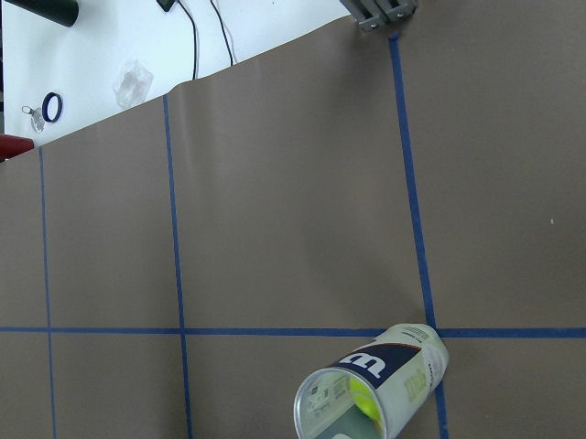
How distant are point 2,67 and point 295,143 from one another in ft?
3.757

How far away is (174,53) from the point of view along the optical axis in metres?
0.859

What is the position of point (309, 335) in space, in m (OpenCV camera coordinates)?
(0.022, 0.157, 0.564)

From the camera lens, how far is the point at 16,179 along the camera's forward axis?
97.9 centimetres

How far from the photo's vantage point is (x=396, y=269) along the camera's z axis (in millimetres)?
504

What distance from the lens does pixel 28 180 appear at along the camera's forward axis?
950 millimetres

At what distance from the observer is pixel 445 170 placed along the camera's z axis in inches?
18.75

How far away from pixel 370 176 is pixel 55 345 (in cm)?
75.9

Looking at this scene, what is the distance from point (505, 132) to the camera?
44.5 centimetres

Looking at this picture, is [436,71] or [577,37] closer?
[577,37]

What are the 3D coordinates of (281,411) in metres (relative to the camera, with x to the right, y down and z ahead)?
(-0.016, 0.267, 0.583)

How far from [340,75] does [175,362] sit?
51.4 centimetres

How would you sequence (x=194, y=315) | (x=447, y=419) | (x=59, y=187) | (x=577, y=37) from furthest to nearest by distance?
1. (x=59, y=187)
2. (x=194, y=315)
3. (x=447, y=419)
4. (x=577, y=37)

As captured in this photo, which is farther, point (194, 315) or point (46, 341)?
point (46, 341)

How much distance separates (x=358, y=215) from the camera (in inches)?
20.87

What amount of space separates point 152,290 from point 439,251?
0.485 meters

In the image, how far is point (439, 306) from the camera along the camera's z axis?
1.560ft

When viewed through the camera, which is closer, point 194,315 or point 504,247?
point 504,247

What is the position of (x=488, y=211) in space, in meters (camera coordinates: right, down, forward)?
(0.208, -0.007, 0.451)

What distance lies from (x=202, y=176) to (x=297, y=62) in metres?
0.229

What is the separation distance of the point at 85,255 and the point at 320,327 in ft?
1.725

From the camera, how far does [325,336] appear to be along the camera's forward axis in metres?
0.551

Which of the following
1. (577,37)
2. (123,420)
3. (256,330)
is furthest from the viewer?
(123,420)
